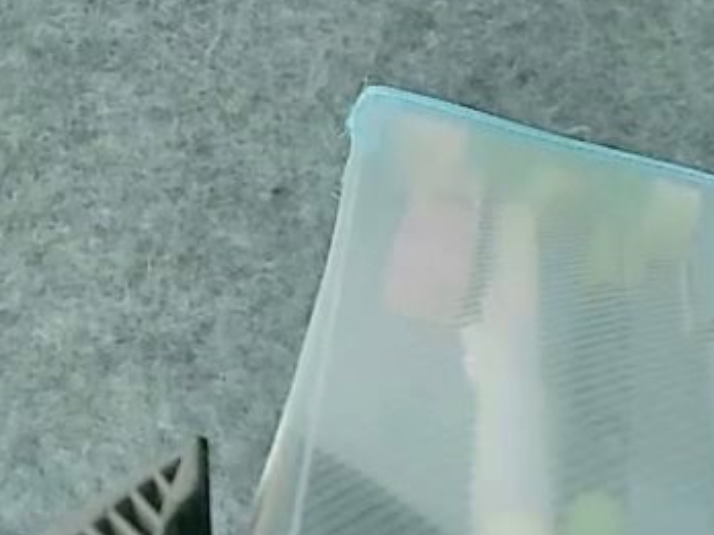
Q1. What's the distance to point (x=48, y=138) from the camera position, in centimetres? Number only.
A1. 23.6

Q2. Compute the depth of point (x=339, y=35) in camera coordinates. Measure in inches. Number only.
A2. 9.8

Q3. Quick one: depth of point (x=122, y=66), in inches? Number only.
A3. 9.5

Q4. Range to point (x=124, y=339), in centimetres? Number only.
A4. 22.5

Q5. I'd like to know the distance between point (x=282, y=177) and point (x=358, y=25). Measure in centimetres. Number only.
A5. 4.5

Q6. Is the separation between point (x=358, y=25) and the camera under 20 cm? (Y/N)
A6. N

